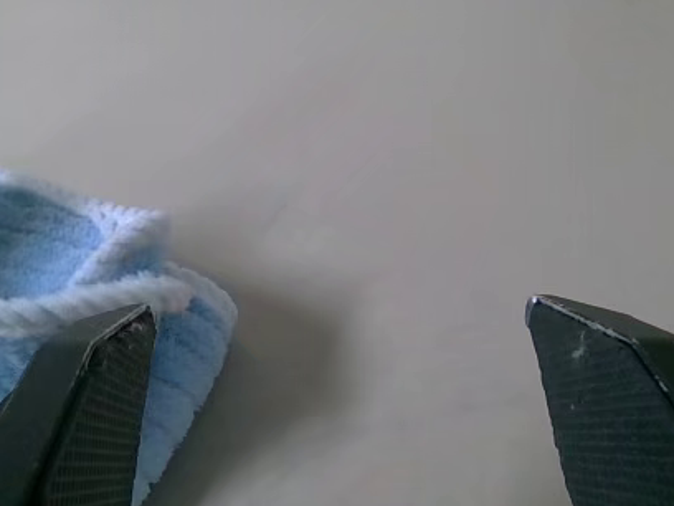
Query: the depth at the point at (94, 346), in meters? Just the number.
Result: 0.074
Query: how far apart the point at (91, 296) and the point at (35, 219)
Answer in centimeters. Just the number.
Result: 8.4
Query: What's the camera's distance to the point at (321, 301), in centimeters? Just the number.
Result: 21.8
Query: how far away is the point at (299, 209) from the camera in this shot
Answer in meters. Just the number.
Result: 0.258
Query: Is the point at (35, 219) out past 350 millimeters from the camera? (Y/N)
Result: N
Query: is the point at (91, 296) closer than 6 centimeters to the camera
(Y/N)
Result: N
